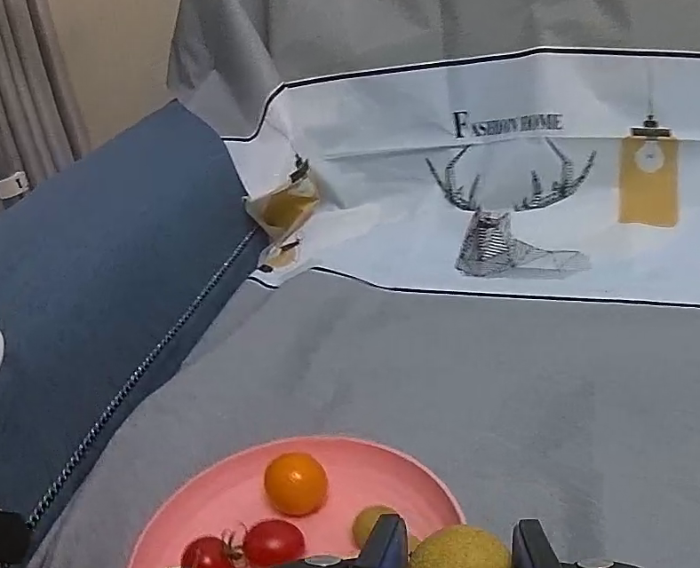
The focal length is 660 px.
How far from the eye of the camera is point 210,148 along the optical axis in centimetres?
67.5

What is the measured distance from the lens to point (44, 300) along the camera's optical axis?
0.45 metres

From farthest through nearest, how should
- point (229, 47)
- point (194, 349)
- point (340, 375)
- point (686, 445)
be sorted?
point (229, 47) > point (194, 349) > point (340, 375) > point (686, 445)

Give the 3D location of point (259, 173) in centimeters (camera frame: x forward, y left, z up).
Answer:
(68.1, 9.5, 11.5)

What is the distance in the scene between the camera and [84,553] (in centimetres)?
37.8

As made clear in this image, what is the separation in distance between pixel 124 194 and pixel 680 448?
1.618 ft

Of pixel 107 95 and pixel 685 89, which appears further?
pixel 107 95

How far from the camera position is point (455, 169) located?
0.72 m

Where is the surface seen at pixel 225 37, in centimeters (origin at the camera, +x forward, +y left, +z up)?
(72.0, 14.9, 28.3)

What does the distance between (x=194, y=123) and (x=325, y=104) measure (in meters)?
0.14

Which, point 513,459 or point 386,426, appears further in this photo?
point 386,426

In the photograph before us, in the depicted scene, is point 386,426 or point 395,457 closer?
point 395,457

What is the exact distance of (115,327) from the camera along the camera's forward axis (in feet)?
1.64

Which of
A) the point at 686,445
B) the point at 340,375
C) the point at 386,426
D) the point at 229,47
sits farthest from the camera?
the point at 229,47

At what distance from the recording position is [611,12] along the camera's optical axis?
59.6 centimetres

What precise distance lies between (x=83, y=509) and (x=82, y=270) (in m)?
0.18

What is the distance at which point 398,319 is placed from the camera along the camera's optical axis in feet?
1.86

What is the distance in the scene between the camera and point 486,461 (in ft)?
1.35

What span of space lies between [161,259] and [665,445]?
0.43 meters

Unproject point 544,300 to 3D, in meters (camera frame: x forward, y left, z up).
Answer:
(0.553, -0.165, -0.012)

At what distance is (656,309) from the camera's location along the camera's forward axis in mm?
511

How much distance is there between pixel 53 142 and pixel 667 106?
36.99 inches

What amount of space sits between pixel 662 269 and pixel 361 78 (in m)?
0.37
